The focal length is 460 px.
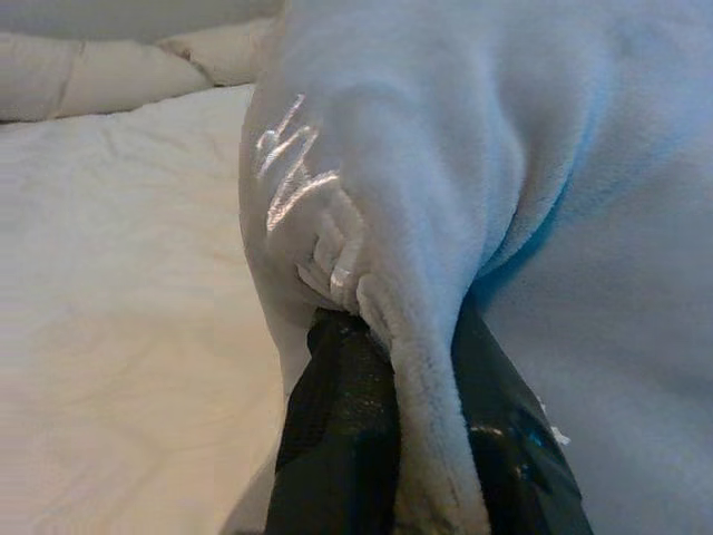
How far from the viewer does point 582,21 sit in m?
0.107

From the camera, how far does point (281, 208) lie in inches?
3.40

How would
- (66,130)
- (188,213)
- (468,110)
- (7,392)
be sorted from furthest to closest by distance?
(66,130) > (188,213) > (7,392) > (468,110)

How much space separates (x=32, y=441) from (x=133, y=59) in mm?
817

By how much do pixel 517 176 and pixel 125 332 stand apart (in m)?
0.403

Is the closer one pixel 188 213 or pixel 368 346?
pixel 368 346

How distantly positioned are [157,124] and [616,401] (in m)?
0.884

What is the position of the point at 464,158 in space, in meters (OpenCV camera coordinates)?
(0.019, -0.020, 0.083)

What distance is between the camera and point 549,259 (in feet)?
0.325

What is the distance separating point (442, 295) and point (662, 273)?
58mm

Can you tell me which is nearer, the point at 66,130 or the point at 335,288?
the point at 335,288

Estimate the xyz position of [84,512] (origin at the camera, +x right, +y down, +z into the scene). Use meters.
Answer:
(-0.174, 0.153, 0.281)

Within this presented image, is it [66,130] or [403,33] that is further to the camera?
[66,130]

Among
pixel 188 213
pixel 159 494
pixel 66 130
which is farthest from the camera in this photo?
pixel 66 130

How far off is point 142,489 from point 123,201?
1.377 feet

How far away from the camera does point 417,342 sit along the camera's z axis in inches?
2.39

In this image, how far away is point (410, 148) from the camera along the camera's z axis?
0.259 feet

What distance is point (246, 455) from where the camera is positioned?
30.6cm

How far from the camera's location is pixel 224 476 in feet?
0.969

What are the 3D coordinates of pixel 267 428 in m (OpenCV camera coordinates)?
(-0.067, 0.114, 0.321)

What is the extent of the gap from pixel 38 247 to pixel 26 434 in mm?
276

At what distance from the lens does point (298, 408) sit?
0.204 feet

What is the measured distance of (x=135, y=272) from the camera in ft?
1.549
